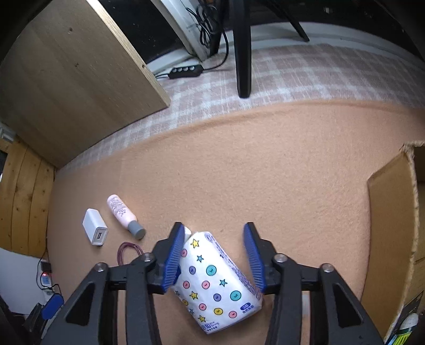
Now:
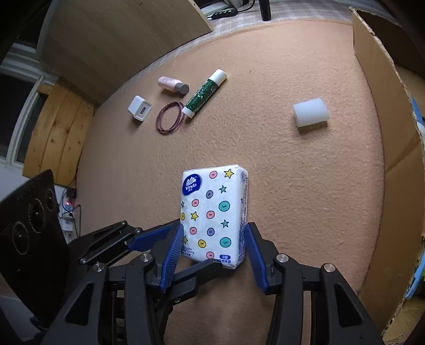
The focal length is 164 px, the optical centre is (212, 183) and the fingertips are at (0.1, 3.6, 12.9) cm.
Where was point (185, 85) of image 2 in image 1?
[141, 229]
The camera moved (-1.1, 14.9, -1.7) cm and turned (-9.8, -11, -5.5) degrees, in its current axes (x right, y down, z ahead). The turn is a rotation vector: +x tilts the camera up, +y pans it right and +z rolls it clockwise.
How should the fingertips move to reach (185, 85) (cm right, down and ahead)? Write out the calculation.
Match in image 1: (141, 229)
Lens distortion: too large to triangulate
Estimated depth: about 19.2 cm
Right of the camera: about -3.7 cm
Down from the camera: about -13.5 cm
From the fingertips = (right, down, depth) - fingertips = (-3.7, -13.5, 19.2) - (0.1, 3.6, 12.9) = (-3.8, -17.1, 6.3) cm
Between the fingers? no
